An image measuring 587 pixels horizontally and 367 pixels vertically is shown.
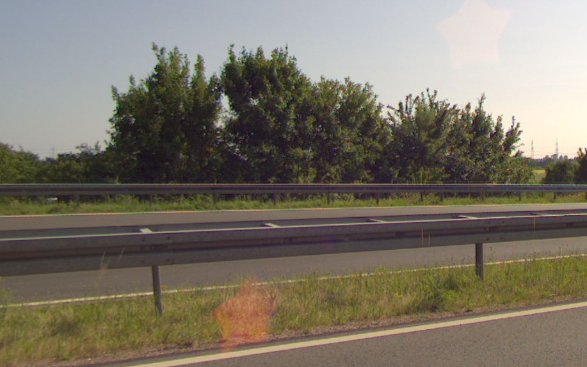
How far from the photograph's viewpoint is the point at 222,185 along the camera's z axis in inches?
817

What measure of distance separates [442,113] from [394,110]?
2830mm

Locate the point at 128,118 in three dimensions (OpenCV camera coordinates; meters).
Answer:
(-6.04, -2.35, 24.74)

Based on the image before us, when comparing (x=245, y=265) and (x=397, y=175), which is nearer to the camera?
(x=245, y=265)

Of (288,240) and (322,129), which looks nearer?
(288,240)

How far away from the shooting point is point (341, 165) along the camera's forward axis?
26748 mm

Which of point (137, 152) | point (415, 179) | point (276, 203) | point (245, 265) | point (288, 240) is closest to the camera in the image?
point (288, 240)

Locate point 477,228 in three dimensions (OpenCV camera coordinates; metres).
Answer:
(2.22, 0.53, 7.41)

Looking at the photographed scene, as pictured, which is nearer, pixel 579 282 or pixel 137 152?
pixel 579 282

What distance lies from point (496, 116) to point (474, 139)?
3592 mm

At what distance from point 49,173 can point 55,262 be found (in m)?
17.3

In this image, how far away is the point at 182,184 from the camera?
20302 mm

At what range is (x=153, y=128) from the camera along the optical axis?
23284 millimetres

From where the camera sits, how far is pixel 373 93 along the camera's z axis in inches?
1115

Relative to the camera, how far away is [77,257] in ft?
19.1

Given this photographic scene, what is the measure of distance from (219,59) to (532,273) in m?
19.6

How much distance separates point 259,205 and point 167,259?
1424 cm

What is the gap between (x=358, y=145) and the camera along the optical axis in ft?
87.8

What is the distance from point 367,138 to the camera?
27.7m

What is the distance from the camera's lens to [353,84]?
27433 millimetres

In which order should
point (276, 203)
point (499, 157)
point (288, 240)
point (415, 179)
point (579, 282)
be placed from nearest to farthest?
point (288, 240), point (579, 282), point (276, 203), point (415, 179), point (499, 157)

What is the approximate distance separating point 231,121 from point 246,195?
12.3 ft

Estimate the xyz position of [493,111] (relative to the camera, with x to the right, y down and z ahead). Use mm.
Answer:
(10604, -3647, 32347)
